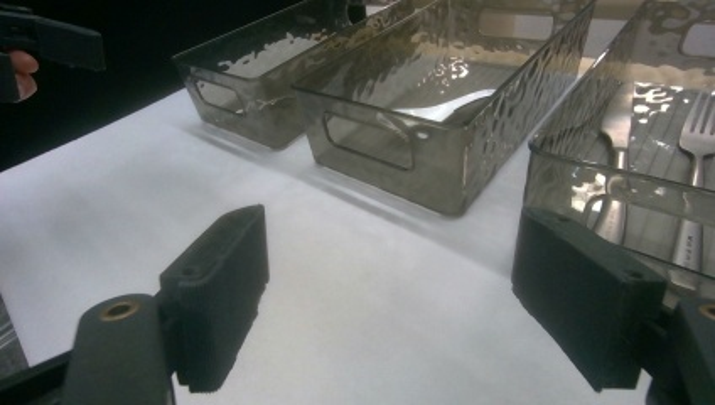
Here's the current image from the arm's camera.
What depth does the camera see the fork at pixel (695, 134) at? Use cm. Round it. That's 29 cm.
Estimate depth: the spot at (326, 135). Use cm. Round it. 30 cm.
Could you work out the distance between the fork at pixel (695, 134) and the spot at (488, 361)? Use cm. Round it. The distance is about 26 cm.
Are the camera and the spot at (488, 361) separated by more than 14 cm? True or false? True.
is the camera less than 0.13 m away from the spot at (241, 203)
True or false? False.
